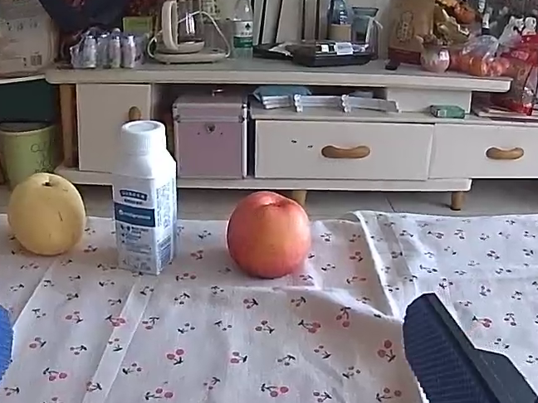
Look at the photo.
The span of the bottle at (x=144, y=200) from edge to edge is 0.06 meters.
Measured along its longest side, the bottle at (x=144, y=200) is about 0.14 meters.
